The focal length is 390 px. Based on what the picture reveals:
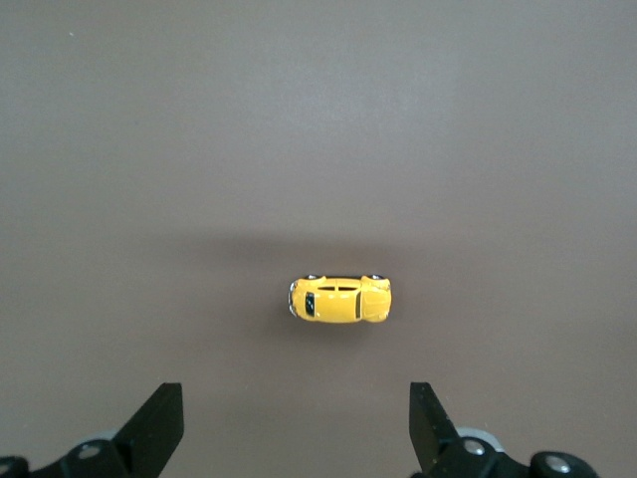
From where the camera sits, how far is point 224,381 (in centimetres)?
44.8

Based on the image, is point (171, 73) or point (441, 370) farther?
point (441, 370)

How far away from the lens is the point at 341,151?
0.397 m

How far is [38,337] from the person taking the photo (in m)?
0.436

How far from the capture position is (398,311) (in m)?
0.432

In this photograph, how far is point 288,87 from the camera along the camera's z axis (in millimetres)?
384

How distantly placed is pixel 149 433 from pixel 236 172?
0.311 m

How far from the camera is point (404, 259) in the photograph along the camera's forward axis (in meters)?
0.420

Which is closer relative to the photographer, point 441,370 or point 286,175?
point 286,175

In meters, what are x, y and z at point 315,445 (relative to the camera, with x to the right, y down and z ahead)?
(-0.008, 0.245, 0.465)

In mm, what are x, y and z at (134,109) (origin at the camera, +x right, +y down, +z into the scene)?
(-189, -136, 388)

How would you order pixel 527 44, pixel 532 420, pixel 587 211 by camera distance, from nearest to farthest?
1. pixel 527 44
2. pixel 587 211
3. pixel 532 420

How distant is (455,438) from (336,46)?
0.365m

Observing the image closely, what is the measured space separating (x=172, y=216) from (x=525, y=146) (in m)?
0.376

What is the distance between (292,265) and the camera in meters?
0.421

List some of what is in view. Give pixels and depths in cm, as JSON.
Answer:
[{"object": "car", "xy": [340, 299], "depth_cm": 39.5}]

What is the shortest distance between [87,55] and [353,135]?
275 millimetres

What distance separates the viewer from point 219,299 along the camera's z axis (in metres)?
0.428
